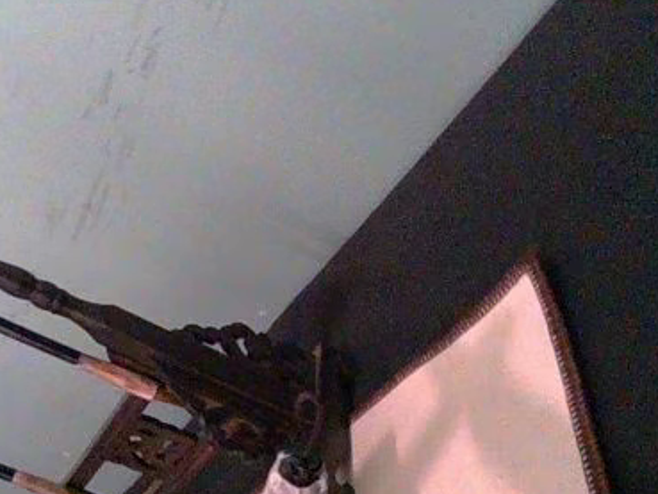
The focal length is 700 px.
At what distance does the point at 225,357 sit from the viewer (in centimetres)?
32.9

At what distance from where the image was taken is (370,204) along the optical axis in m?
0.456

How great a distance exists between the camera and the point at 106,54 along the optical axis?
0.396m

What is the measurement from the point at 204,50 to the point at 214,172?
3.11 inches

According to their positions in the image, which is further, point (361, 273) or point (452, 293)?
point (361, 273)

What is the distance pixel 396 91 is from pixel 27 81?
0.214 metres

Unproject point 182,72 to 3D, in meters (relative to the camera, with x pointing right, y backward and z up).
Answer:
(-0.083, -0.403, 0.099)

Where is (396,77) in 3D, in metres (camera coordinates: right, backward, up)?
(0.036, -0.404, 0.092)

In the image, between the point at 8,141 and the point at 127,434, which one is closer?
the point at 127,434

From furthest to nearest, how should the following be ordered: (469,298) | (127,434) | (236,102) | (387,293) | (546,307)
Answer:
(236,102)
(387,293)
(127,434)
(469,298)
(546,307)

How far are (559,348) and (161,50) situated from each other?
270 mm

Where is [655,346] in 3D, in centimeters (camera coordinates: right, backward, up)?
(9.7, -21.8, -3.0)

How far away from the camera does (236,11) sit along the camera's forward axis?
0.382 metres

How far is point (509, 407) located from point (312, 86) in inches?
8.88

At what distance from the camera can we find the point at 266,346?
0.353 m

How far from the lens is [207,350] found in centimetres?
32.5

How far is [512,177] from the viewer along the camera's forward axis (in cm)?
33.1

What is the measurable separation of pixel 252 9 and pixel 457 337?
0.205 m

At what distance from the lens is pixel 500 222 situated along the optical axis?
32.3 cm

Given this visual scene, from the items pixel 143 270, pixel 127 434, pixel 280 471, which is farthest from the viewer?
pixel 143 270

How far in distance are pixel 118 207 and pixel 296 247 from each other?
123 millimetres

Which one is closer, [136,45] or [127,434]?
[127,434]

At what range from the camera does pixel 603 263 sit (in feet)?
0.832
